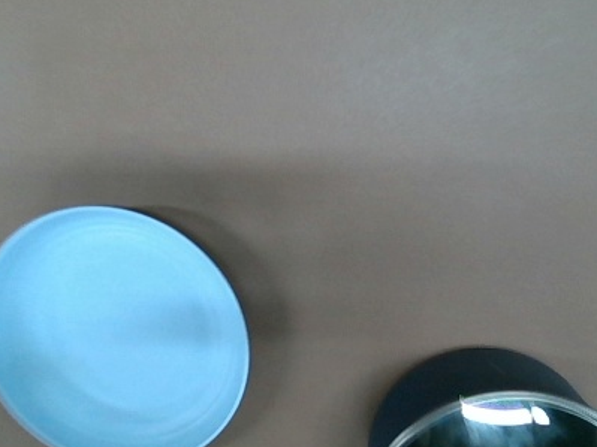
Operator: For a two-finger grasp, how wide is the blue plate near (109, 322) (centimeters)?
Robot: Something like 19.6 centimeters.
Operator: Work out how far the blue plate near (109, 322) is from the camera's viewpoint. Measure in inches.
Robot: About 16.6 inches from the camera.
